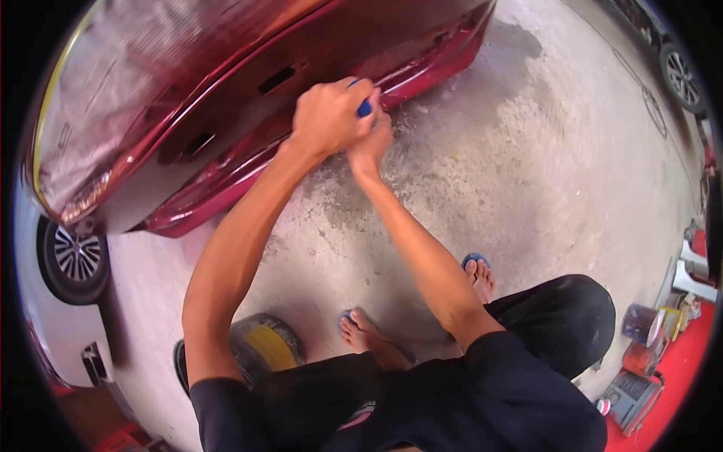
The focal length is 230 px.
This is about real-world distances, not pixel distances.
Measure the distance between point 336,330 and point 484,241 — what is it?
515 millimetres

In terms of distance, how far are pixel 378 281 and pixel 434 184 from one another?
31.5 cm

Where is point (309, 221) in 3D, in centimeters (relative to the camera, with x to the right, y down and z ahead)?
(-17.2, -2.6, 66.9)

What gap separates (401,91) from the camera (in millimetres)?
428

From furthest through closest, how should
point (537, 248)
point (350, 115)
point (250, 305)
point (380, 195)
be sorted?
point (250, 305), point (537, 248), point (380, 195), point (350, 115)

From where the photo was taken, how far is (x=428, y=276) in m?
0.328

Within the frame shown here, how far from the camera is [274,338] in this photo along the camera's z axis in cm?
56.2

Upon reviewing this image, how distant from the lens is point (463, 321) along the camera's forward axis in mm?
277

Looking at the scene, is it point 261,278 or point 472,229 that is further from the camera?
point 261,278

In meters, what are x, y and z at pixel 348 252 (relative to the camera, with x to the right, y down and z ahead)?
(-0.053, 0.062, 0.652)

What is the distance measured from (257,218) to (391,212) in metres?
0.192

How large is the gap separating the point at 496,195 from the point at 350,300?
0.529 metres

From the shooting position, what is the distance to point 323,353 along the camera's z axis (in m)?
0.666

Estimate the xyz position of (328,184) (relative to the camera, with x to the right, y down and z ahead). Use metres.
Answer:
(-0.114, -0.133, 0.664)

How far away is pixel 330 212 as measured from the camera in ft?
2.174

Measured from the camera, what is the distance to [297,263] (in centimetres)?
67.4

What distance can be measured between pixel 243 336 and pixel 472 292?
53.1cm

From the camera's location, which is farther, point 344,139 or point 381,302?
point 381,302

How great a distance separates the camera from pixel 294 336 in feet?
2.120

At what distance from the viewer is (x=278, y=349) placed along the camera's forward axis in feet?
1.714

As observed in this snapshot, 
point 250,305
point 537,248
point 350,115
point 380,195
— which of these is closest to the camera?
point 350,115

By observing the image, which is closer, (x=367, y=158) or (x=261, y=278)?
(x=367, y=158)

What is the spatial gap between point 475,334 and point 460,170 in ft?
1.627
